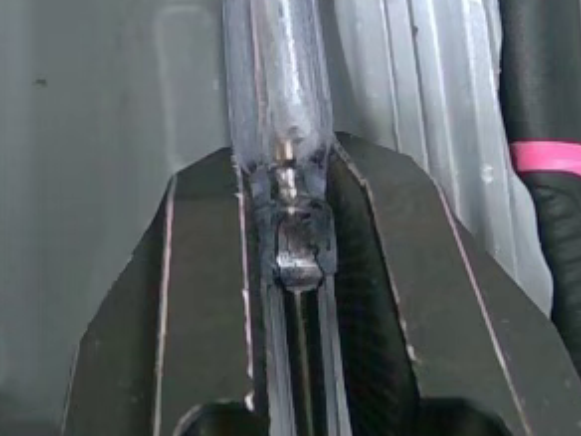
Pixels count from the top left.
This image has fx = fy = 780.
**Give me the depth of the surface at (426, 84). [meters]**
About 0.108m.

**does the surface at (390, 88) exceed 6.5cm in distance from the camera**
yes

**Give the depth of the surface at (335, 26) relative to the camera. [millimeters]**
It's about 107mm away.

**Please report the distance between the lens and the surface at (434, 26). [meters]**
Roughly 0.109m.

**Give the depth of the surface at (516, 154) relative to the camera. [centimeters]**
Depth: 11.0cm.

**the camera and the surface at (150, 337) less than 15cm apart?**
yes

